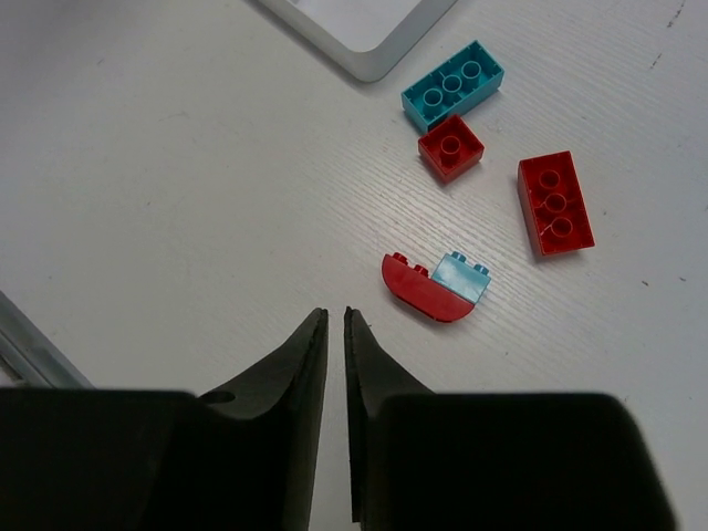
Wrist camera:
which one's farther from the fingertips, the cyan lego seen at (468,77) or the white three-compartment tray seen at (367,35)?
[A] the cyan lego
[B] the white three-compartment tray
[B]
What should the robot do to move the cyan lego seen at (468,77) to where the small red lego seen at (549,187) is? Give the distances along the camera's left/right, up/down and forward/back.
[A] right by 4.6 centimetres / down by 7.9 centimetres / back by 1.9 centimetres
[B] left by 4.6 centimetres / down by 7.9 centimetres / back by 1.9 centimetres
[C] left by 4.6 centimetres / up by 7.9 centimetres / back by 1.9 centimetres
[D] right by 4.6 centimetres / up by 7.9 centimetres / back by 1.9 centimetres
[A]
